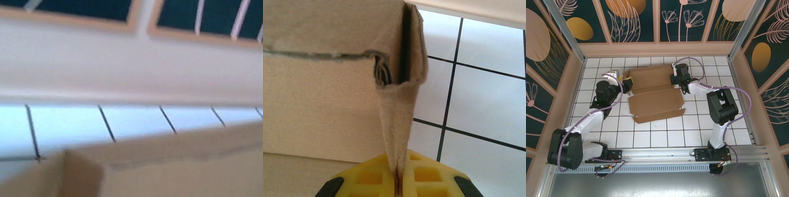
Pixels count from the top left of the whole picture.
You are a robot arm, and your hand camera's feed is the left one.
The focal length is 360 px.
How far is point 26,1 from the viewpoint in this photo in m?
0.443

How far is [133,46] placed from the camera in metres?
0.525

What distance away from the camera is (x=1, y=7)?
438 mm

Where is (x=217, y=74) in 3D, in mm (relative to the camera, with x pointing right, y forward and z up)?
(149, 611, 41)

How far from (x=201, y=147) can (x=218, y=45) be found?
369 millimetres

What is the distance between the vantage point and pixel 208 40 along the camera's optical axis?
56.4 cm

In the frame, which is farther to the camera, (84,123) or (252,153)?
(84,123)

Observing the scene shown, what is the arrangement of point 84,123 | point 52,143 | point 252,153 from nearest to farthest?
point 252,153 < point 52,143 < point 84,123

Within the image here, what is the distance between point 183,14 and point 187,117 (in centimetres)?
15.6

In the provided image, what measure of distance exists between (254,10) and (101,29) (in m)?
0.245

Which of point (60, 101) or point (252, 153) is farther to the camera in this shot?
point (60, 101)

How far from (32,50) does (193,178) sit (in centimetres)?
30.4

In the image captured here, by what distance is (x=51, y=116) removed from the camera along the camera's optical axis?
47.2cm

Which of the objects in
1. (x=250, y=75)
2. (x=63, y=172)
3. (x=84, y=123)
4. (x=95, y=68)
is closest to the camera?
(x=63, y=172)

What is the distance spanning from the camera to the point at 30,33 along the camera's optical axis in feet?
1.531

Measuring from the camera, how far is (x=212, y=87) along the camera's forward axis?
624 millimetres

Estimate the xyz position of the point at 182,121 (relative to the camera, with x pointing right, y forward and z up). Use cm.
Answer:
(7.9, 54.2, -3.5)

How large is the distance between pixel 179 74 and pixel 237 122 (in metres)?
0.125

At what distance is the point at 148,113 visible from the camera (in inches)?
21.10

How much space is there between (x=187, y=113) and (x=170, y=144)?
336 mm

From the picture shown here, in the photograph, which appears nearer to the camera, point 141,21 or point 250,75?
point 141,21

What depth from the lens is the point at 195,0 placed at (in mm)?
516

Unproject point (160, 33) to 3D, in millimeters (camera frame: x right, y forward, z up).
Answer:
(43, 528, 94)
